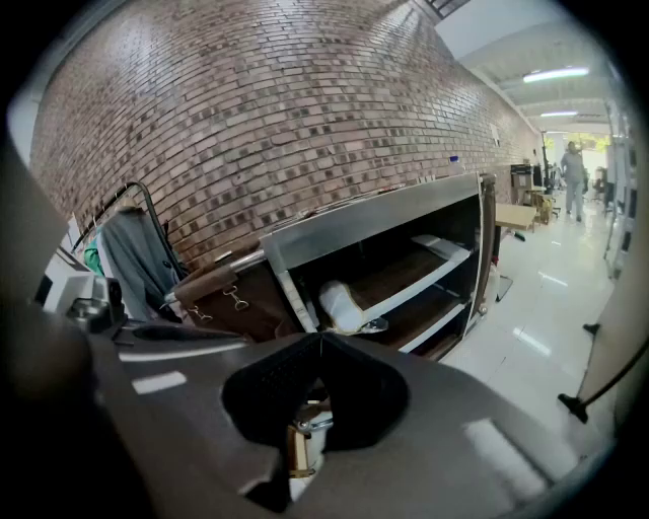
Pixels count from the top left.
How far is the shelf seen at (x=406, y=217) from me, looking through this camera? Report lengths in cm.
It's about 33.3 centimeters away.
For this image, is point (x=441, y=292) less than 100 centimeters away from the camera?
Yes
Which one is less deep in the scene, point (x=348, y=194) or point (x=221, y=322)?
I'd say point (x=221, y=322).
